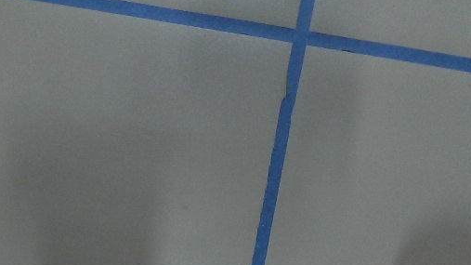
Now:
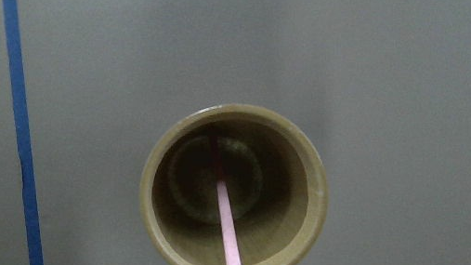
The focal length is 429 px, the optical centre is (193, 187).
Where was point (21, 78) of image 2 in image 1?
[274, 204]
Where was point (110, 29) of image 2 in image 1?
[369, 180]
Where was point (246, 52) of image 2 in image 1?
out of view
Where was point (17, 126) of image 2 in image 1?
[257, 246]
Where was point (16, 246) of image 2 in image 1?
out of view
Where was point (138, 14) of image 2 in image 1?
[400, 173]
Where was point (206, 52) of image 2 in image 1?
[453, 223]
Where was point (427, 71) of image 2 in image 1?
out of view
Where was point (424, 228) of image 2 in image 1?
out of view
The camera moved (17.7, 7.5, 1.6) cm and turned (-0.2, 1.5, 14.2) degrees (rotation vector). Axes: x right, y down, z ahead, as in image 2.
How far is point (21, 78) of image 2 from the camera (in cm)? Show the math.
Same point in image 1: (274, 204)
Lens distortion: small
Corrected for the turn = (274, 204) rotated by (0.2, -1.5, -14.2) degrees = (264, 184)
Shift in x = 264 - 21 = 243 px
Pixels from centre = 264 - 193 = 71 px
Depth = (focal length * move right - pixels from centre * move ahead) / shift = (429 * 17.7 - 71 * 1.6) / 243 = (7593.3 - 113.6) / 243 = 7479.7 / 243 = 30.8 cm
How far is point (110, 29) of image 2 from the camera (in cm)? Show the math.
Same point in image 1: (369, 180)
Lens distortion: small
Corrected for the turn = (369, 180) rotated by (0.2, -1.5, -14.2) degrees = (349, 137)
Shift in x = 349 - 110 = 239 px
Pixels from centre = 349 - 193 = 156 px
Depth = (focal length * move right - pixels from centre * move ahead) / shift = (429 * 17.7 - 156 * 1.6) / 239 = (7593.3 - 249.6) / 239 = 7343.7 / 239 = 30.7 cm
